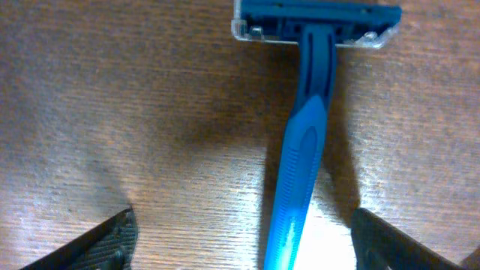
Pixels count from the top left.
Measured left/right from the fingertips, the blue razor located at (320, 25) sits 0.8in right.
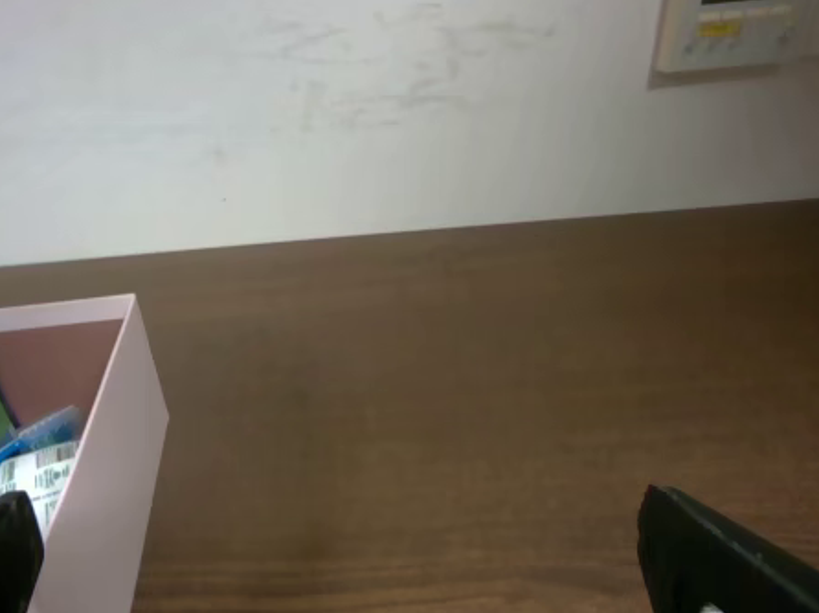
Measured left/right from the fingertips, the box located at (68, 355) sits 6.0in left.
